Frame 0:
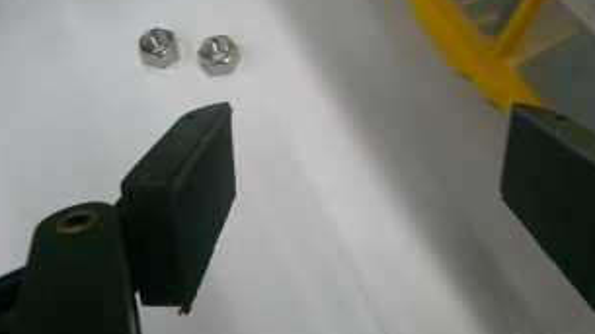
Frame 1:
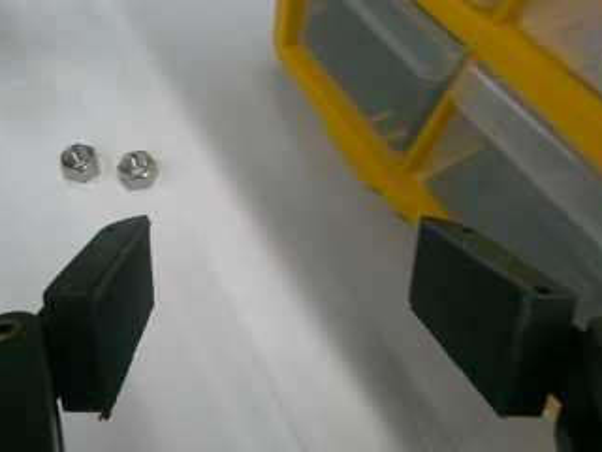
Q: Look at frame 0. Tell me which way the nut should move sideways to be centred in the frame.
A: right
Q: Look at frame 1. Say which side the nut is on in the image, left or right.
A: left
